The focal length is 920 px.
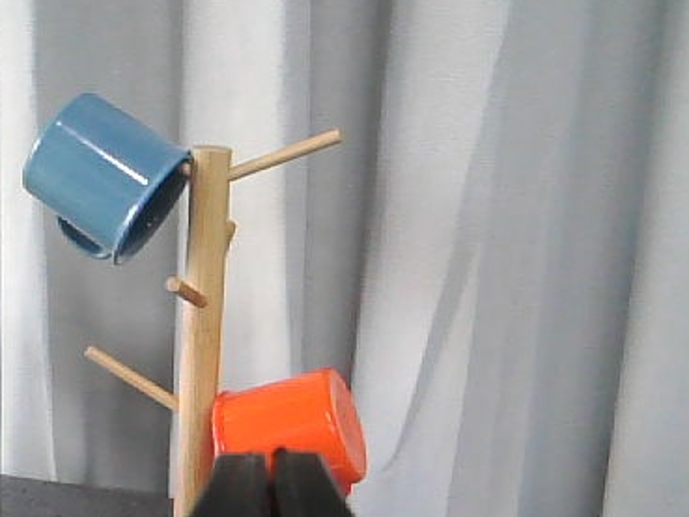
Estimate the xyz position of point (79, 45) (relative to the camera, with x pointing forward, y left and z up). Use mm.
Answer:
(625, 181, 146)

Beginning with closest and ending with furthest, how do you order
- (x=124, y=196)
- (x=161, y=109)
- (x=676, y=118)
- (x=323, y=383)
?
(x=124, y=196)
(x=323, y=383)
(x=676, y=118)
(x=161, y=109)

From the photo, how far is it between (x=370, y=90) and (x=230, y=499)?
0.54 meters

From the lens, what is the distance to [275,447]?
0.49 metres

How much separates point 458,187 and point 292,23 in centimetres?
14.9

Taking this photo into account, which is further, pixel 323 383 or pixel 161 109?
pixel 161 109

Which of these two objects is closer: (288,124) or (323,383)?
(323,383)

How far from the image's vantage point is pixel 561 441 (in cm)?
66.8

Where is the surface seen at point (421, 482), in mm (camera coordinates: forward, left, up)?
(664, -55, -162)

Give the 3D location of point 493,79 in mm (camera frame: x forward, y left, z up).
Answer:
(578, -90, 109)

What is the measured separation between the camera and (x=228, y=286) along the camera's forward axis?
628 millimetres

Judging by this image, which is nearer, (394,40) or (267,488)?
(267,488)

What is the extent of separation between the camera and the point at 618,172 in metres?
0.62

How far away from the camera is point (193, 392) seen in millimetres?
514

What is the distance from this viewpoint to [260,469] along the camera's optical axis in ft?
0.34

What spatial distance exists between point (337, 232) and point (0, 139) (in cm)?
24.4

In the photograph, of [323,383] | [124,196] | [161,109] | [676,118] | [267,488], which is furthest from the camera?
[161,109]

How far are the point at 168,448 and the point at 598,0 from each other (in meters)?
0.44

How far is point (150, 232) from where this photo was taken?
0.52m

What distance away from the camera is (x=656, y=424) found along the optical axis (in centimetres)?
63.5

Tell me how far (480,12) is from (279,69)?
13.0cm

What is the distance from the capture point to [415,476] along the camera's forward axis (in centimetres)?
66.5
